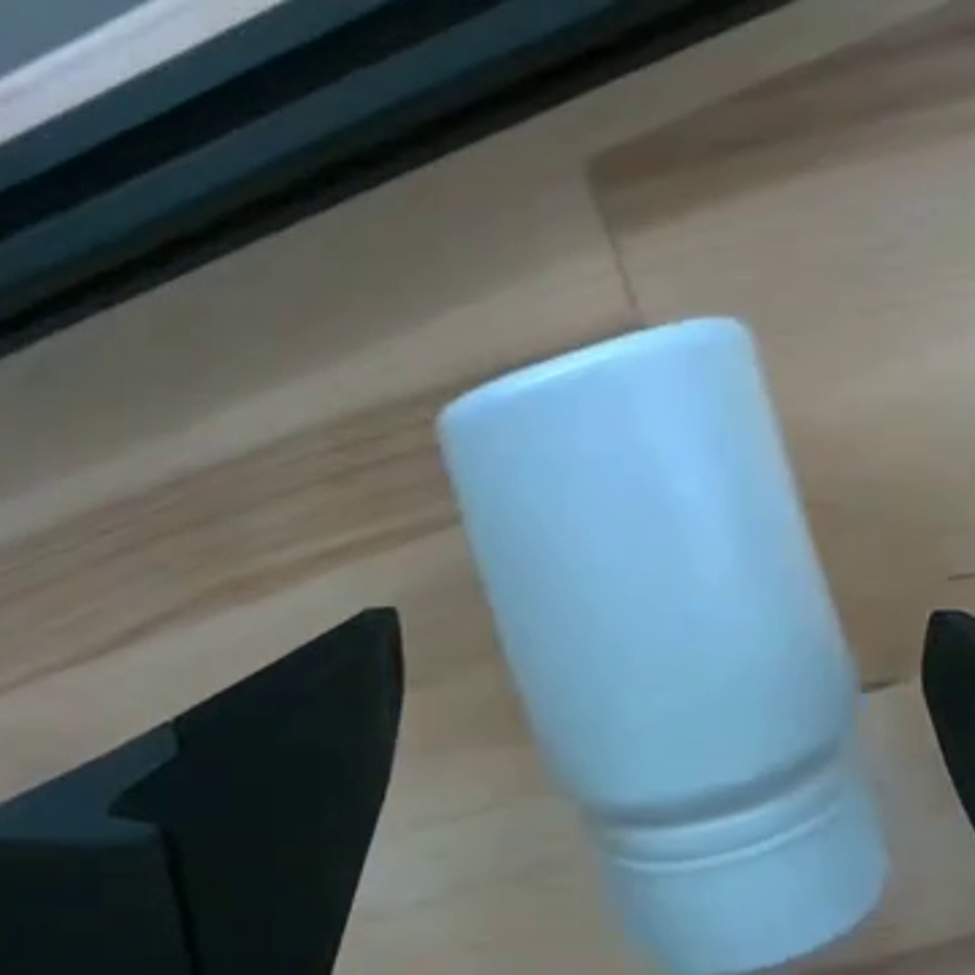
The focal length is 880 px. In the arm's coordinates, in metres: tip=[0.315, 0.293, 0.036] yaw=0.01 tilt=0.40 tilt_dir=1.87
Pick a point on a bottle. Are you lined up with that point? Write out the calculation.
Bottle: at (659, 624)
Going straight down, the gripper lands at: (668, 648)
Gap right in the picture ~ -0.001 m
Gap up in the picture ~ 0.004 m
Picture right, in the arm's axes = (cos(yaw), sin(yaw)) = (cos(0.01), sin(0.01)) = (1.000, 0.010)
Picture up, in the arm's axes = (-sin(yaw), cos(yaw)) = (-0.010, 1.000)
Move = gap right * picture right + gap up * picture up = -0.001 * (1.000, 0.010) + 0.004 * (-0.010, 1.000) = (-0.001, 0.004) m
Target = tip + move = (0.315, 0.293) + (-0.001, 0.004) = (0.314, 0.297) m
Length of the move = sqrt((-0.001)**2 + 0.004**2) = 0.004 m
Lined up (within 0.02 m)? 0.004 < 0.02, so yes
